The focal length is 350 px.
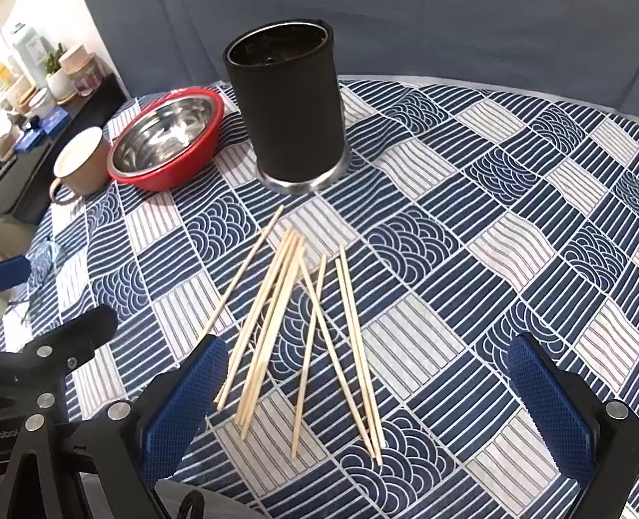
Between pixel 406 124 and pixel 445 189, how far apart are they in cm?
11.5

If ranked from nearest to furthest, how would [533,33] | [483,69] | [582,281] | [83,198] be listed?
[582,281], [533,33], [483,69], [83,198]

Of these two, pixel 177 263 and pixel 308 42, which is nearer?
pixel 308 42

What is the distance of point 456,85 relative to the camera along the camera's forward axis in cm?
45.5

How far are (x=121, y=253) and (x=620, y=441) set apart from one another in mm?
476

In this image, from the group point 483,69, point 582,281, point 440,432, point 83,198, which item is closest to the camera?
point 440,432

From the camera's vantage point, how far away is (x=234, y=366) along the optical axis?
0.992ft

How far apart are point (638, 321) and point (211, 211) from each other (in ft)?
1.640

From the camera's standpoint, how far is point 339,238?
356mm

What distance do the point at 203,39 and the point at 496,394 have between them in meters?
0.628

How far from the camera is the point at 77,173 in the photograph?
1.346ft

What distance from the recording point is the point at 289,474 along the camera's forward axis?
25.3 centimetres

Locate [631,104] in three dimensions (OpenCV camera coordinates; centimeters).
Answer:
(50.6, -25.2, 35.5)

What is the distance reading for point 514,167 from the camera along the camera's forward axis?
14.48 inches

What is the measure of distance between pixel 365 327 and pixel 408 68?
390 mm

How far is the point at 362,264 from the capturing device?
1.107ft

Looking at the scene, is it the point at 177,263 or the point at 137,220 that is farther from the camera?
the point at 137,220

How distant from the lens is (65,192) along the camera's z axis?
49.2cm

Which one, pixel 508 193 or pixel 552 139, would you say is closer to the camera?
pixel 508 193

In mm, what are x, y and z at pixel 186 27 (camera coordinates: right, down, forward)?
(-233, -372, 451)

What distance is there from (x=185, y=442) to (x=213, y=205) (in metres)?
0.353

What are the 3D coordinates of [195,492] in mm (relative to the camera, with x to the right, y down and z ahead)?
(-113, 200, 239)

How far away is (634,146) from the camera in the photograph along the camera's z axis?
1.143ft
